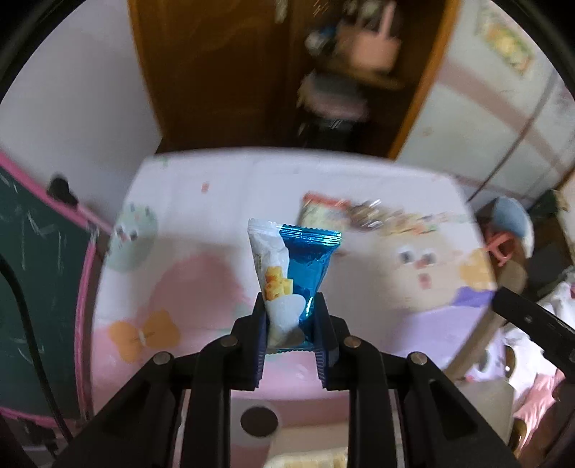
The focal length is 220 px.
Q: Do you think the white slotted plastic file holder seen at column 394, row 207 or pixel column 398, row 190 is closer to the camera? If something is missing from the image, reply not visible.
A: not visible
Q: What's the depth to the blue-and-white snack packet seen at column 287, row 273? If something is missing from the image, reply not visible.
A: roughly 108 mm
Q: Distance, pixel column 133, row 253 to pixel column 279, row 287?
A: roughly 276 mm
